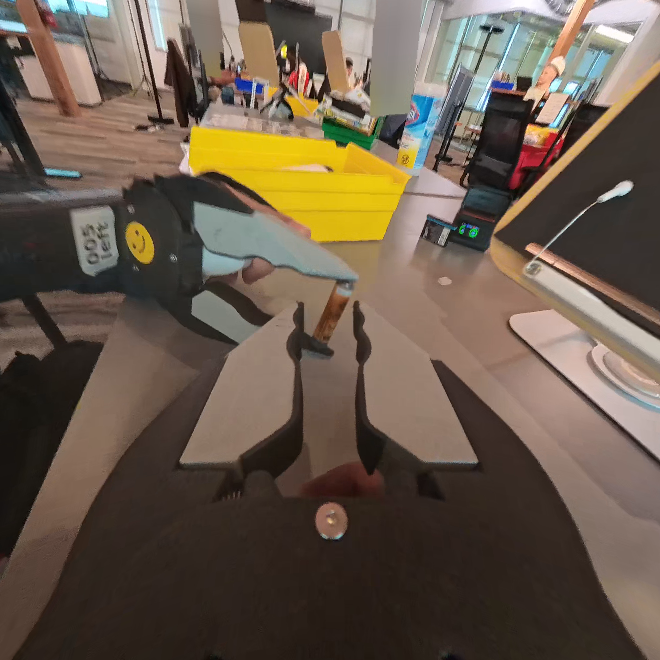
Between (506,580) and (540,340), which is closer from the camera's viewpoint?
(506,580)

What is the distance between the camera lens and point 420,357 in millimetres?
96

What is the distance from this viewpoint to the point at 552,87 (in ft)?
15.179

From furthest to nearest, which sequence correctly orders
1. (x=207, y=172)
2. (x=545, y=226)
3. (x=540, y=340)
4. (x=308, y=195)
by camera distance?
(x=308, y=195) > (x=540, y=340) > (x=545, y=226) > (x=207, y=172)

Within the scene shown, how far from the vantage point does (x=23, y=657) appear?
0.127 feet

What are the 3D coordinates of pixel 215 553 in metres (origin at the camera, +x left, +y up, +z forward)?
(0.019, -0.037, 0.045)

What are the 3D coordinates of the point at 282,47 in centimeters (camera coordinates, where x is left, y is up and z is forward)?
(70.7, 419.5, 411.3)

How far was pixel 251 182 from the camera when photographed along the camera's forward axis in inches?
13.19

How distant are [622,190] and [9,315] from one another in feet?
6.024

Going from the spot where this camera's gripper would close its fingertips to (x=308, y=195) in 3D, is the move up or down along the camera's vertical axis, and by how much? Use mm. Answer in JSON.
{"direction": "up", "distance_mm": 166}

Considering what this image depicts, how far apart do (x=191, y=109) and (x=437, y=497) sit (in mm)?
4505

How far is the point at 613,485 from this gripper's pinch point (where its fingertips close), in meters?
0.257

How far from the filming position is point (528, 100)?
1.805 metres

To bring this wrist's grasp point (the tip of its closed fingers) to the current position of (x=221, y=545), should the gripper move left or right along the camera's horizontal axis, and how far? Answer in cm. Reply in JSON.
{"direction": "left", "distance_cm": 1.8}

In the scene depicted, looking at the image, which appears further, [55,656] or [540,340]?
[540,340]

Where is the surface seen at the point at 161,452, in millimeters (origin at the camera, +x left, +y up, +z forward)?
(40, -29, 65)

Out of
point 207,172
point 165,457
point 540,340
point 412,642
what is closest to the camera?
point 412,642

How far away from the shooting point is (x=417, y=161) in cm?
81.8

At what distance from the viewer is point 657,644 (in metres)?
0.146

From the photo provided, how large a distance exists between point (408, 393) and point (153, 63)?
23.419 feet

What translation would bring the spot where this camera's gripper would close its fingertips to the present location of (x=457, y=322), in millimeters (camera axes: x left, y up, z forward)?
(-152, -6, 177)

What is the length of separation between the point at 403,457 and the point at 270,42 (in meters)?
1.978

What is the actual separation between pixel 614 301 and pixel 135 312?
40.9cm

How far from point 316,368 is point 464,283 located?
0.281 metres

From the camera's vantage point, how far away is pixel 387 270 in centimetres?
40.0

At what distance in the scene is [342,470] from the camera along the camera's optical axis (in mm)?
187

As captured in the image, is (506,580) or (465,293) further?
(465,293)
